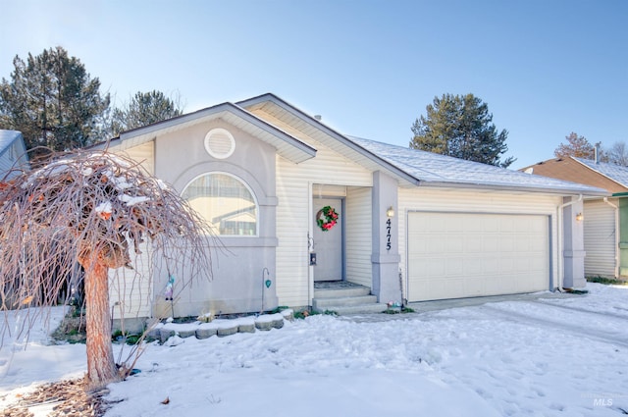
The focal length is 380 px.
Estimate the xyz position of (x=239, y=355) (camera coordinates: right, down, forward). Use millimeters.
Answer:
(-921, 1829, 4754)

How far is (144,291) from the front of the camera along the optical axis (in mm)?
6367

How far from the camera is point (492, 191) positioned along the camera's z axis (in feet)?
30.1

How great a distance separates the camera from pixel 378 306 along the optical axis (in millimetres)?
7707

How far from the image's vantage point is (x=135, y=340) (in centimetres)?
555

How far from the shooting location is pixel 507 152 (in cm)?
2611

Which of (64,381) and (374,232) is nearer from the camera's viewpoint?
(64,381)

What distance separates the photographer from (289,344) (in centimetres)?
524

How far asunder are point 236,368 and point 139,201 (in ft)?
7.70

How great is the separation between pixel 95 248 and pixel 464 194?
817 cm

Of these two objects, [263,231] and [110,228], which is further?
[263,231]

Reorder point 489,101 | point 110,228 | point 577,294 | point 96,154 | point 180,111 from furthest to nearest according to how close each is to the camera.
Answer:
point 489,101, point 180,111, point 577,294, point 96,154, point 110,228

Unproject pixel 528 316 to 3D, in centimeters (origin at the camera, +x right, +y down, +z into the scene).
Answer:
(409, 206, 730)

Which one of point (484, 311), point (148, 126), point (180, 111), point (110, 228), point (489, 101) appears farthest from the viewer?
point (489, 101)

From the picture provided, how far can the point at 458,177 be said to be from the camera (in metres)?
8.89

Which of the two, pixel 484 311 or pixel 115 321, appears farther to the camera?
pixel 484 311

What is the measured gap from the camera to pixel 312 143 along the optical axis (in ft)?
26.0

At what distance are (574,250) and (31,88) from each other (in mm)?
19598

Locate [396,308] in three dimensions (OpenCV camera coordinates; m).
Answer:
(1.70, 2.06, 7.86)

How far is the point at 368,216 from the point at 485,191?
3.06 metres

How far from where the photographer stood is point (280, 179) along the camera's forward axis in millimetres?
7402

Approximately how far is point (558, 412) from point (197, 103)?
20483mm

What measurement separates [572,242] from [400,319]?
624 cm
